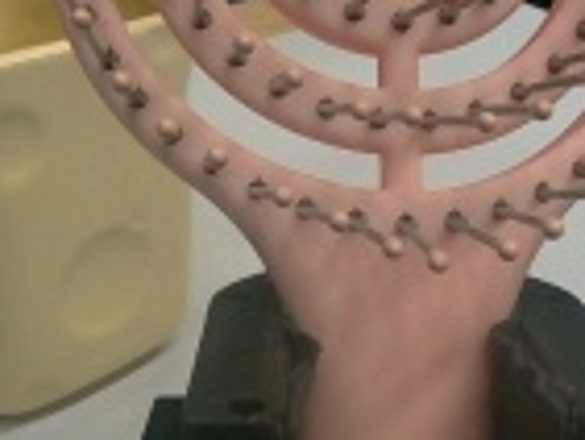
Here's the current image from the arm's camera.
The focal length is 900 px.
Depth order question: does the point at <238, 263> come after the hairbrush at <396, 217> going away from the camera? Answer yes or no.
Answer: Yes
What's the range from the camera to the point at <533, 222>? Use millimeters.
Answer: From the look of it, the point at <533, 222> is 85 millimetres from the camera.
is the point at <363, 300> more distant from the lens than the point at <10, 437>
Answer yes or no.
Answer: No
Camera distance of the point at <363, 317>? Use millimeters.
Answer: The distance between the camera and the point at <363, 317> comes out to 87 millimetres.
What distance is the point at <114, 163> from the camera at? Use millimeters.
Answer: The point at <114, 163> lies at roughly 235 millimetres from the camera.
